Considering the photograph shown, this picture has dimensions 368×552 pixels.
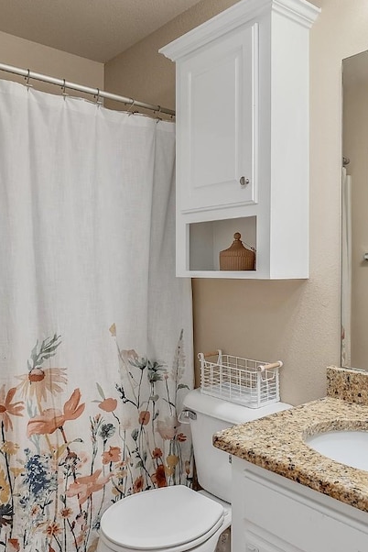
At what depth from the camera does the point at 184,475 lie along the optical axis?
7.26 ft

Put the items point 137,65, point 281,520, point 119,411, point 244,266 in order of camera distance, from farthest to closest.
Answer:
point 137,65 → point 119,411 → point 244,266 → point 281,520

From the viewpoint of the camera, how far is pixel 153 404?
83.6 inches

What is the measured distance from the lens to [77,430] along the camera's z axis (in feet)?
6.25

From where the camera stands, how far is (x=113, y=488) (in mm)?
2002

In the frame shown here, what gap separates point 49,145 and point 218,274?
804 millimetres

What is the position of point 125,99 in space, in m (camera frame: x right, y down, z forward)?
(-0.24, -0.74, 2.04)

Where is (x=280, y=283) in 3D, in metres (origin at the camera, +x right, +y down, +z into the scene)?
(0.36, 0.03, 1.83)

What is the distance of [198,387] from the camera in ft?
7.39

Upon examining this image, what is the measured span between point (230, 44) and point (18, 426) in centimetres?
154

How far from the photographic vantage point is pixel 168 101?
233 cm

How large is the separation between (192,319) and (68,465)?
0.81 metres

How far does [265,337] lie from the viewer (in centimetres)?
189

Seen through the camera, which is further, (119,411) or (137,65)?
(137,65)

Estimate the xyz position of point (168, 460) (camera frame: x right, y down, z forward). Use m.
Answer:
(-0.07, 0.82, 2.16)

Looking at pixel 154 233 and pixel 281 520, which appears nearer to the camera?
pixel 281 520

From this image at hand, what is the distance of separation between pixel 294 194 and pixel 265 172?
0.14 metres

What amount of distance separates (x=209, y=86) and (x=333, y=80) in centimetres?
43

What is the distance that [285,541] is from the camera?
1089mm

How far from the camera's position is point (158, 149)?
214 cm

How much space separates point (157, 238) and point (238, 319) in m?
0.50

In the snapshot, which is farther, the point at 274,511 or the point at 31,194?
the point at 31,194

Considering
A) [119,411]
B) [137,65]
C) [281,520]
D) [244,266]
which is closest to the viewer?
[281,520]
